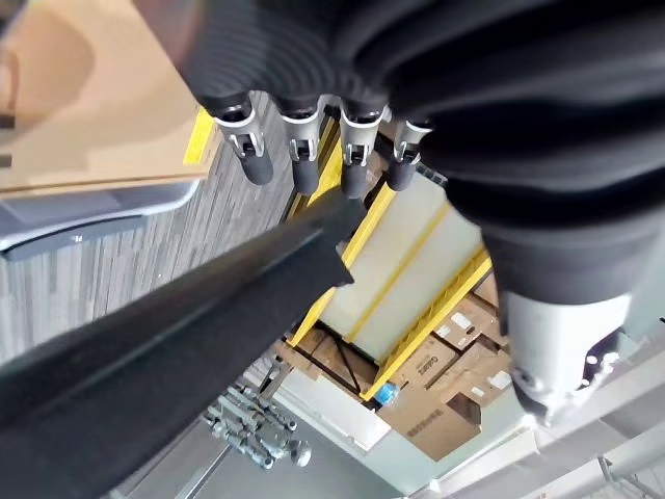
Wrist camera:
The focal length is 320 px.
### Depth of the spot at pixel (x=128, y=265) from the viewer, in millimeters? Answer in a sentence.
Looking through the camera, the spot at pixel (x=128, y=265) is about 1250 mm away.

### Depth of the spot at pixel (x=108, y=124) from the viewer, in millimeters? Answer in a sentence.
Looking through the camera, the spot at pixel (x=108, y=124) is about 321 mm away.

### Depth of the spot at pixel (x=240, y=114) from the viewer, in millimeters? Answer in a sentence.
Looking through the camera, the spot at pixel (x=240, y=114) is about 108 mm away.

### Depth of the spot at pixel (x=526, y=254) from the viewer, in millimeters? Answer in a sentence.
Looking through the camera, the spot at pixel (x=526, y=254) is about 76 mm away.

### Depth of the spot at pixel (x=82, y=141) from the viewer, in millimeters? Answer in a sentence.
Looking through the camera, the spot at pixel (x=82, y=141) is about 307 mm away.

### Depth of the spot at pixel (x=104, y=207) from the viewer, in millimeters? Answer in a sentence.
Looking through the camera, the spot at pixel (x=104, y=207) is about 430 mm away.

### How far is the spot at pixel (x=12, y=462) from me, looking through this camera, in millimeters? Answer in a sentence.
Relative to the camera, the spot at pixel (x=12, y=462) sits at a depth of 72 mm.

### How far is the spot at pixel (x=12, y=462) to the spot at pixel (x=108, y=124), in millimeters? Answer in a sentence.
Going straight from the spot at pixel (x=12, y=462) to the spot at pixel (x=108, y=124) covers 345 mm.

